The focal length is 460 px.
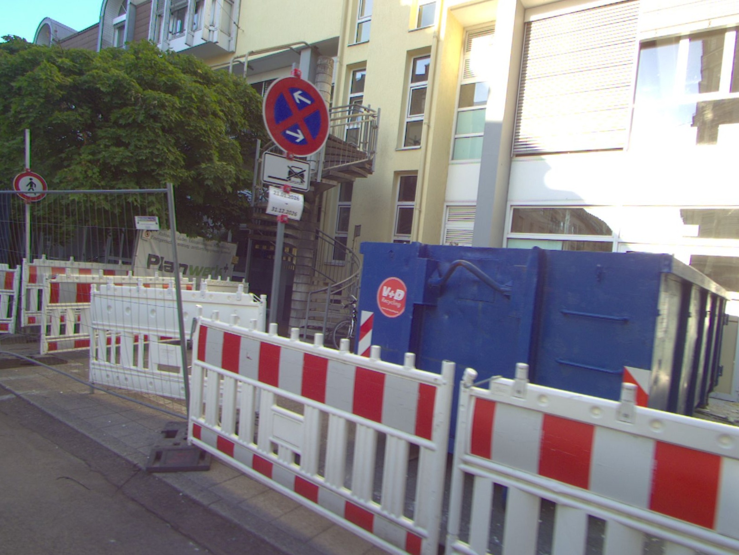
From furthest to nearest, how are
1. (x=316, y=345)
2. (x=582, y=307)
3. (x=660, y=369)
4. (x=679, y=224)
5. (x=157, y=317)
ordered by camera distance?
(x=679, y=224), (x=316, y=345), (x=157, y=317), (x=582, y=307), (x=660, y=369)

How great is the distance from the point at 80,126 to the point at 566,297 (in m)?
9.03

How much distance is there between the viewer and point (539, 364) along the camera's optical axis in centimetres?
306

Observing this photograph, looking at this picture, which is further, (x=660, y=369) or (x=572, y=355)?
(x=572, y=355)

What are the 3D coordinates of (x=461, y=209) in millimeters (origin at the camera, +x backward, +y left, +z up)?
(-11157, -2248, 1607)

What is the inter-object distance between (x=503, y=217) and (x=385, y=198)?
2.86 meters

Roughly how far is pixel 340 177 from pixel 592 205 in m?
5.24

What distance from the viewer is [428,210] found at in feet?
35.2

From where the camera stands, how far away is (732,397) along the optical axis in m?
7.82

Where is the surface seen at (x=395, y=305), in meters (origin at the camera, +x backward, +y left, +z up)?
(-3.95, -0.22, -0.24)

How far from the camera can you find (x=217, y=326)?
4.02 m

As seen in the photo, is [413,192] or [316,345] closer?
[316,345]

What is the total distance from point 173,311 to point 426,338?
7.82 feet

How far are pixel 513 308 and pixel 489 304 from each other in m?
0.30

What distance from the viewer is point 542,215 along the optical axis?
12.4 metres

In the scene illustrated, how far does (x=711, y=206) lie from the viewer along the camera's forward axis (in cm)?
824

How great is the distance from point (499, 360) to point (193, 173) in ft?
21.2

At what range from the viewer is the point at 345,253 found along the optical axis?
1167 centimetres

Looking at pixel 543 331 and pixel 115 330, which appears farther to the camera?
pixel 115 330

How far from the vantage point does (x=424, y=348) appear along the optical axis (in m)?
3.70

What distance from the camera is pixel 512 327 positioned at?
10.6 ft

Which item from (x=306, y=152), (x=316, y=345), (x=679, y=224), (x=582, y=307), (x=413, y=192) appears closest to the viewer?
(x=582, y=307)

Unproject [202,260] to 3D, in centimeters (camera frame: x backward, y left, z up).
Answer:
(-969, 350, 35)
